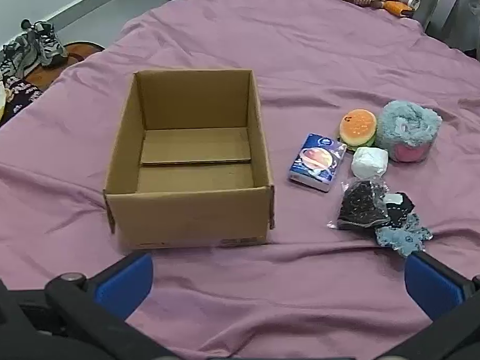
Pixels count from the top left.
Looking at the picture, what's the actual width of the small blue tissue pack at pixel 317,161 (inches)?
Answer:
1.9 in
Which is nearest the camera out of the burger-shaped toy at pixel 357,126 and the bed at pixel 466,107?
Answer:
The burger-shaped toy
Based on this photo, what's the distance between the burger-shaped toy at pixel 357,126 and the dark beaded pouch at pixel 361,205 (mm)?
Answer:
135 mm
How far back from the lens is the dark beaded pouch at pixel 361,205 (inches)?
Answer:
16.1 in
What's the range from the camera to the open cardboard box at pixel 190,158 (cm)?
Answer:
47.1 cm
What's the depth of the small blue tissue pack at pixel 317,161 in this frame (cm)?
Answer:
46.6 cm
